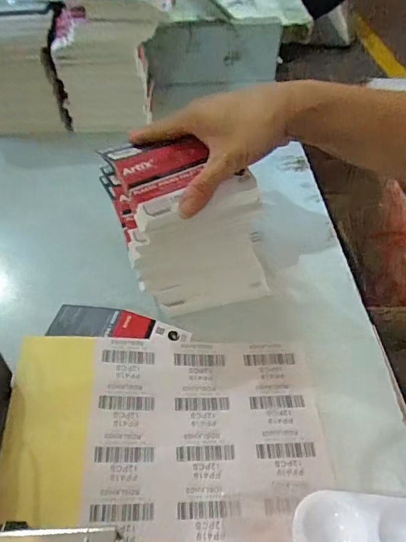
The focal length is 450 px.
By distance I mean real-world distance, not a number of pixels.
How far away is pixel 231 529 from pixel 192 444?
0.212 ft

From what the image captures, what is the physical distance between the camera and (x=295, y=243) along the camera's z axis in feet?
1.601

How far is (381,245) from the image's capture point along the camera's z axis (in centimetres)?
74.6

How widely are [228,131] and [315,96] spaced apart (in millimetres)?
65

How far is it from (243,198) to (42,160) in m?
0.340

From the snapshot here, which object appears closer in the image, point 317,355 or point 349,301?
point 317,355

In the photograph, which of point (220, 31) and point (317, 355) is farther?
point (220, 31)

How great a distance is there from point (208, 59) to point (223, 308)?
51.1 cm

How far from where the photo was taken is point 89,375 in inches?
13.78

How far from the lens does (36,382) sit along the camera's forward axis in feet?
1.102

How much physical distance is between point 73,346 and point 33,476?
4.14 inches

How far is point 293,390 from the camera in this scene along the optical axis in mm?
364

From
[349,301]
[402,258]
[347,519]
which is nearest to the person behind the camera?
[347,519]

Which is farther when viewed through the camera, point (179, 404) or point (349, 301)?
point (349, 301)

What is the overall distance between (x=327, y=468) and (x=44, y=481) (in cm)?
20.4

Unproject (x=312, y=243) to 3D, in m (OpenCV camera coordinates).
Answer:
(0.116, -0.028, 0.487)

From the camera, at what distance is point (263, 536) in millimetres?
285

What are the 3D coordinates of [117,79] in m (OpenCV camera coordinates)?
(-0.110, -0.244, 0.598)

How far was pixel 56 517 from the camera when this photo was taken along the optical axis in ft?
0.931

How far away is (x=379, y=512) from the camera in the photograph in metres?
0.249

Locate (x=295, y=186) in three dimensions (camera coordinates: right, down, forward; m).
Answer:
(0.111, -0.100, 0.559)

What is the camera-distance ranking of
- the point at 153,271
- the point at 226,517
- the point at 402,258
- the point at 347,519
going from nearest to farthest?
the point at 347,519, the point at 226,517, the point at 153,271, the point at 402,258

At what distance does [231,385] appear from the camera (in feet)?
1.196
